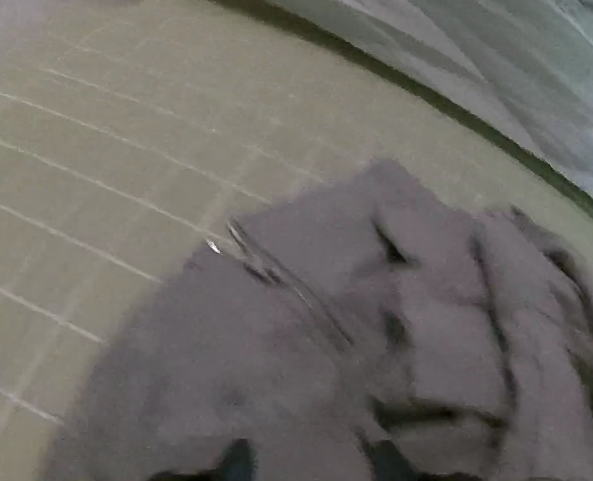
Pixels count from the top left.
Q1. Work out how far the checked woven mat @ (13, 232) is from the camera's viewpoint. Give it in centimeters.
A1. ~22.5 cm.

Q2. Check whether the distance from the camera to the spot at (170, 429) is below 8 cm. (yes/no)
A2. No.

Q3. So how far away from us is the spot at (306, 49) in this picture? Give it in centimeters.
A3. ~47.7 cm.

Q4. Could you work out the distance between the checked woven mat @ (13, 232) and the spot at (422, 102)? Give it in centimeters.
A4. ~42.2 cm.

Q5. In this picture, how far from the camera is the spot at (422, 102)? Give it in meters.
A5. ~0.495 m.

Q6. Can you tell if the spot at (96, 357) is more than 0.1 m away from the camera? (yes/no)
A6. Yes.

